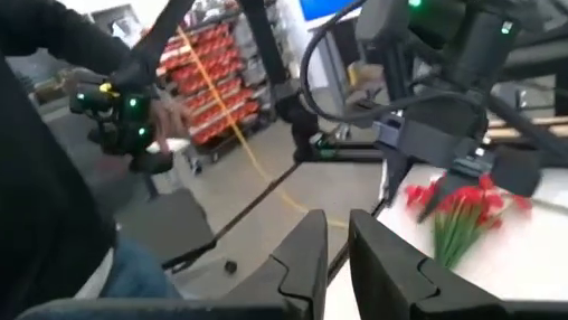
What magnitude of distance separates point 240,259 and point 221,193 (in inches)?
37.81

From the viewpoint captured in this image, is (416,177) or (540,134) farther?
(416,177)

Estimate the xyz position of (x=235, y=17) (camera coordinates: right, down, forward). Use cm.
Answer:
(-49.8, -148.2, 379.5)

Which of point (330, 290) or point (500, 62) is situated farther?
point (330, 290)

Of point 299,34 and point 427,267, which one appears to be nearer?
point 427,267

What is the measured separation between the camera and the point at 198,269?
6.560 ft

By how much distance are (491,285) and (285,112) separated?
489 mm

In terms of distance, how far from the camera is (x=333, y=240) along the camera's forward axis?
52.8cm

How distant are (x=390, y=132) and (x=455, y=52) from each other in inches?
3.56

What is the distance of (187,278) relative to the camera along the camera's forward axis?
6.427 feet

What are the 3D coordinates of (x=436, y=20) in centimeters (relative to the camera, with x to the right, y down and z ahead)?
(11.5, -10.5, 26.5)

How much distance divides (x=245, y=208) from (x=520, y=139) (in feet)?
6.854

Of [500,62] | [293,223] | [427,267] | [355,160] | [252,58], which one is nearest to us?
[427,267]

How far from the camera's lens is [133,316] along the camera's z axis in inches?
1.37

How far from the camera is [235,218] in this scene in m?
2.423

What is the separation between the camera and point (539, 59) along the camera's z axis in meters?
0.750

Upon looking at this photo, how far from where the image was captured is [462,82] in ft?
0.923

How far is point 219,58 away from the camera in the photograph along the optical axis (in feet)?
12.110

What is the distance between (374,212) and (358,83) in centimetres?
248.9

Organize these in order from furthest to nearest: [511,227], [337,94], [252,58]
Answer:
1. [252,58]
2. [337,94]
3. [511,227]

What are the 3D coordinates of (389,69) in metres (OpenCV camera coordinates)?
(0.170, -0.144, 0.569)

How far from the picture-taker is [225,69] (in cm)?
374.2

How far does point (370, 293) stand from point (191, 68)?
11.664 feet
